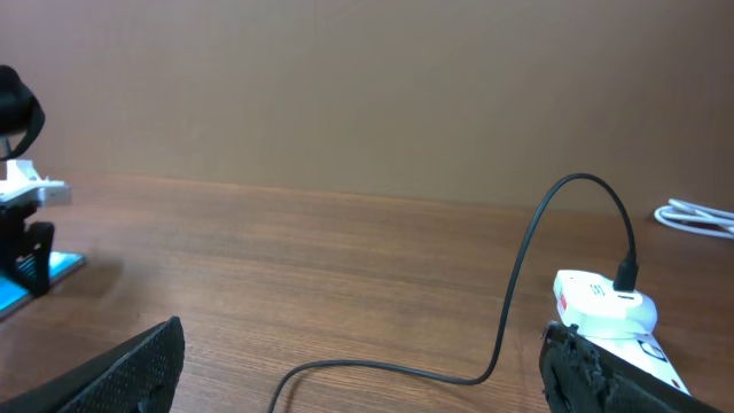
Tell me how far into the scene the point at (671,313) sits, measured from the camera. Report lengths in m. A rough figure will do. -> 0.37m
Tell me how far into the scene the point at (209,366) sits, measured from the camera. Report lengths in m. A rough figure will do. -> 0.32m
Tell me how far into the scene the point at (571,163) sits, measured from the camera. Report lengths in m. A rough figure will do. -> 0.56m
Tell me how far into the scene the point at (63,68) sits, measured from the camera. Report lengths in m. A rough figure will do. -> 0.67m
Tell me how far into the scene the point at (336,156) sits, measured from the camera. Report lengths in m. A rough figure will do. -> 0.63m
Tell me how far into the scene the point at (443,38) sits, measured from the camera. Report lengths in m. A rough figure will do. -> 0.52m
